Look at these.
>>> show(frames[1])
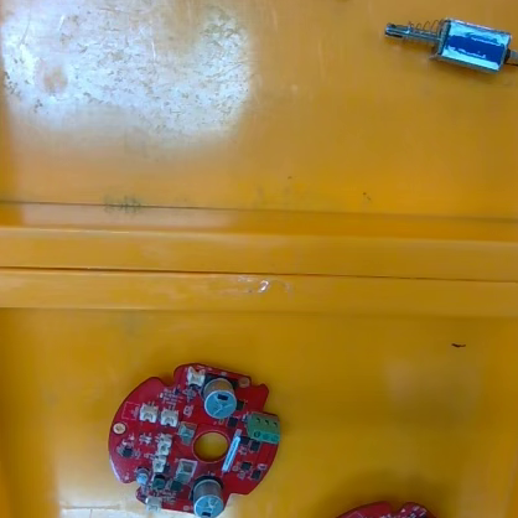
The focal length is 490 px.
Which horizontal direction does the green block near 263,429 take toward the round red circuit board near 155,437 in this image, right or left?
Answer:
left
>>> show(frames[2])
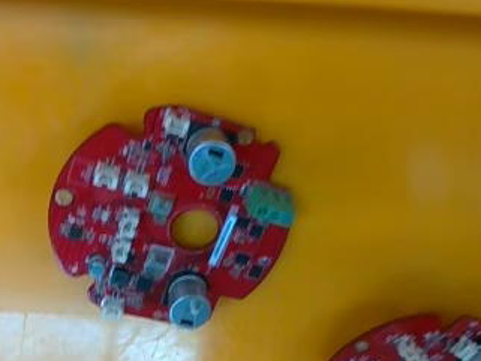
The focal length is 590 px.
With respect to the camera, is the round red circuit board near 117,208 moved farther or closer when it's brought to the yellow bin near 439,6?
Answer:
closer
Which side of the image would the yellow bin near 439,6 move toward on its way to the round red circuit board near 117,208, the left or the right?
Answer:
left
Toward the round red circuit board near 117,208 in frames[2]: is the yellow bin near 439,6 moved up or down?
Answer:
down
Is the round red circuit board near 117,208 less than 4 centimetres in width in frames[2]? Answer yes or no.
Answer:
No.
